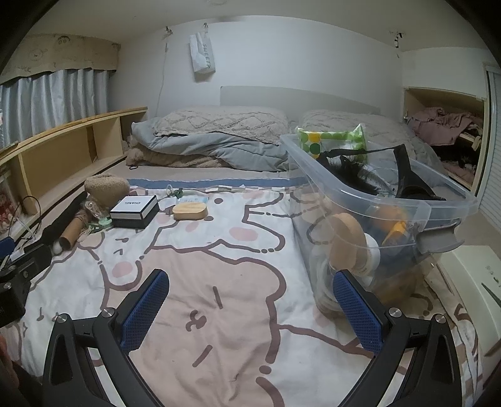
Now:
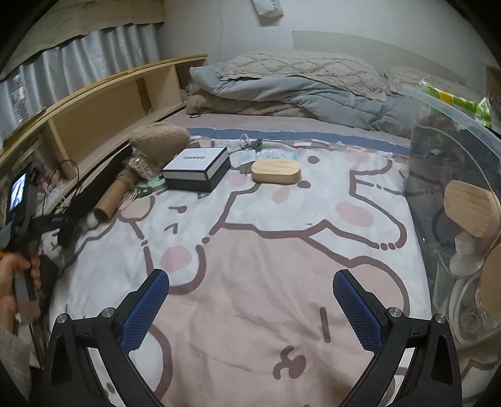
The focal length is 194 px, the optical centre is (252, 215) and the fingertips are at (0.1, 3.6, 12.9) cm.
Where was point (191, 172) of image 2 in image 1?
[130, 213]
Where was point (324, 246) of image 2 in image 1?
[218, 254]
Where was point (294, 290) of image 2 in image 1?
[197, 281]
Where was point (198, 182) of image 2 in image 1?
[136, 220]
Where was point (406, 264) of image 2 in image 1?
[282, 259]
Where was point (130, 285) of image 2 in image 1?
[90, 290]
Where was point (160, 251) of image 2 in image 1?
[111, 266]
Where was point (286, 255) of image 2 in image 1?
[192, 262]
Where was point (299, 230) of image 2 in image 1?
[202, 246]
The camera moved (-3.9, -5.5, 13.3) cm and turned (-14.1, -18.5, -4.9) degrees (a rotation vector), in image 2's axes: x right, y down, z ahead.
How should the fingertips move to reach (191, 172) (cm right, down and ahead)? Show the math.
Match in image 1: (130, 213)
Lens distortion: too large to triangulate
Depth by eye: about 33.5 cm
Right of the camera: about -11.1 cm
Down from the camera: about -7.9 cm
From the fingertips = (right, down, depth) - fingertips = (-11.1, -7.9, 33.5) - (0.1, 3.6, 12.9) = (-11.2, -11.5, 20.6) cm
Between the fingers? no
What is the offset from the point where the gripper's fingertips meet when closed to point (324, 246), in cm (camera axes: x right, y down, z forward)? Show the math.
Match in image 1: (218, 254)
Lens distortion: too large to triangulate
Depth by eye: about 22.6 cm
Right of the camera: about 8.9 cm
Down from the camera: about 3.9 cm
From the fingertips = (right, down, depth) - fingertips = (8.9, 3.9, 22.6) - (0.1, 3.6, 12.9) = (8.8, 0.3, 9.7) cm
Between the fingers? no
